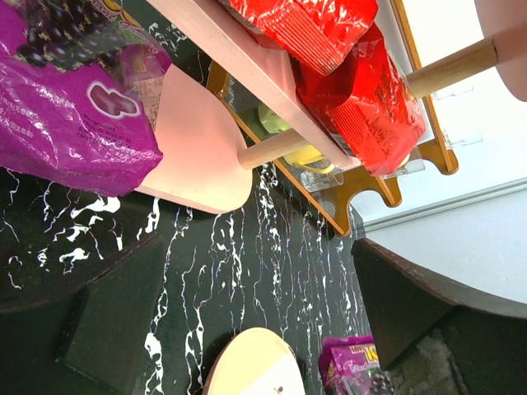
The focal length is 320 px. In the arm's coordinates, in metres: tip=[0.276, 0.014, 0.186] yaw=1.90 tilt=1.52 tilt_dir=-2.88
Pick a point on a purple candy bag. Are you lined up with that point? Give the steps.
Purple candy bag: pixel (83, 70)
Spot straight below the gripper: (60, 306)
Error right in the image ≈ -0.080 m, after correcting for the viewing angle (in raw pixels, the point is right of the landing spot)
Error up in the image ≈ 0.107 m
Image right, in the arm's axes = (cos(yaw), sin(yaw)) = (cos(1.90), sin(1.90)) = (-0.323, 0.946)
Image up, in the arm's axes = (-sin(yaw), cos(yaw)) = (-0.946, -0.323)
Move = error right × image right + error up × image up = -0.080 × (-0.323, 0.946) + 0.107 × (-0.946, -0.323) = (-0.075, -0.110) m
Target = tip + move = (0.276, 0.014) + (-0.075, -0.110) = (0.201, -0.096) m
Length of the move = √((-0.075)² + (-0.110)²) = 0.133 m
Lined up (within 0.02 m)? 0.133 ≥ 0.02, so no
